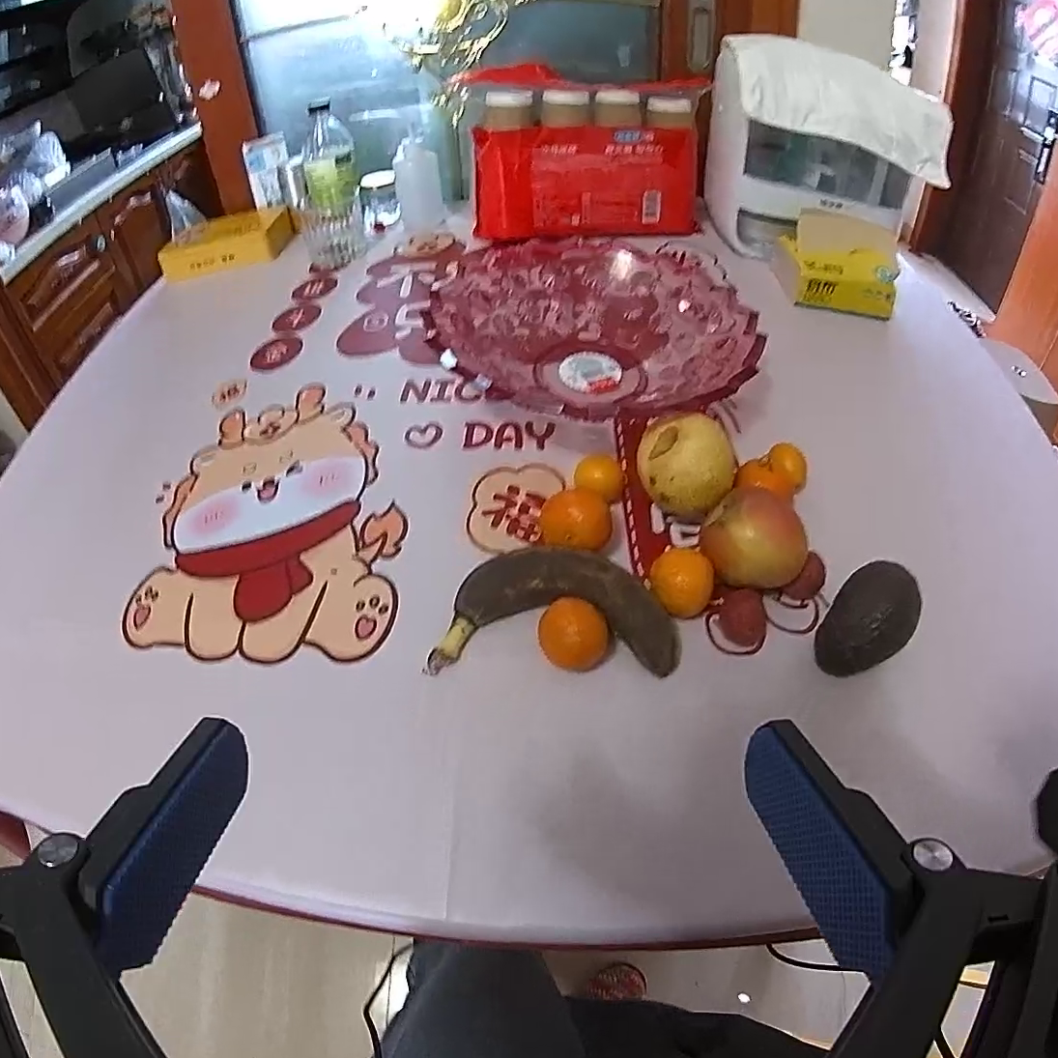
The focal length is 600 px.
Distance, the avocado at pixel [876, 610] to the tangerine at pixel [570, 632]?
Options: 2.4 inches | 7.3 inches | 12.7 inches | 4.2 inches
=> 7.3 inches
How wide must the gripper open to fit around the tangerine at pixel [570, 632]?
Options: 0.8 inches | 1.6 inches
=> 1.6 inches
